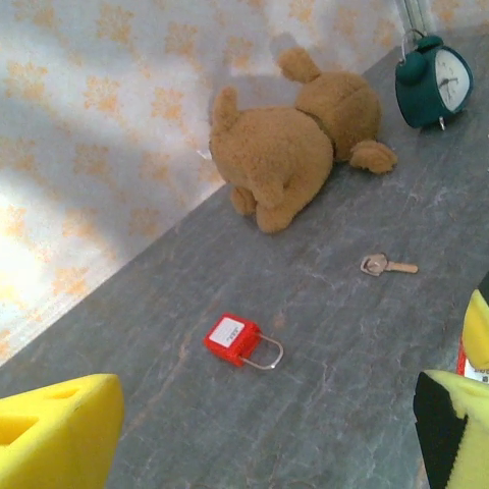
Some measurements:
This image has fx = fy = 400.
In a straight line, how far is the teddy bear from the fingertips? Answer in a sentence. That's about 15.1 inches.
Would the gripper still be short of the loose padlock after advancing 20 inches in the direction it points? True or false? False.
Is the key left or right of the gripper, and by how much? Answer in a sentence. My estimate is 4.5 inches to the right.
